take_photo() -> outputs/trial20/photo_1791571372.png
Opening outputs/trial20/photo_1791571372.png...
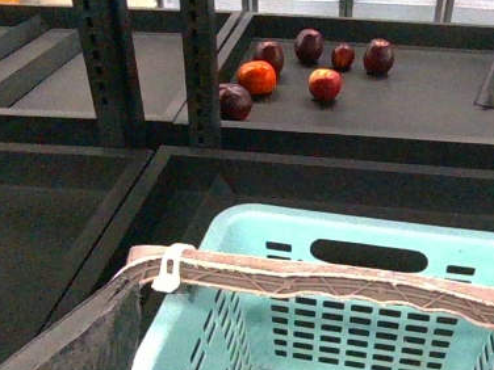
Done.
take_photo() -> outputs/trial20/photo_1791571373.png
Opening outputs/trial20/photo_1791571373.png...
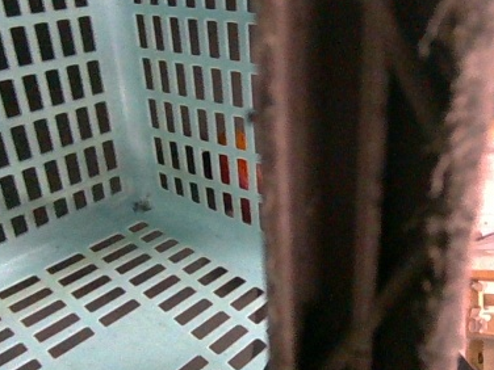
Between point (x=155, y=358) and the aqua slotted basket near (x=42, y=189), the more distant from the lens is the aqua slotted basket near (x=42, y=189).
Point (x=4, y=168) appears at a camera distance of 0.322 m.
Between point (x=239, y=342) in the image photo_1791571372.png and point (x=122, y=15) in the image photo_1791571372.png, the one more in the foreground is point (x=239, y=342) in the image photo_1791571372.png.
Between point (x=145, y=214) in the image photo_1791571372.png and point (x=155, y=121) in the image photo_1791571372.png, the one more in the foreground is point (x=145, y=214) in the image photo_1791571372.png.
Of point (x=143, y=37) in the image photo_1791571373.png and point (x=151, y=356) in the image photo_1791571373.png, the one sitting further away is point (x=143, y=37) in the image photo_1791571373.png.
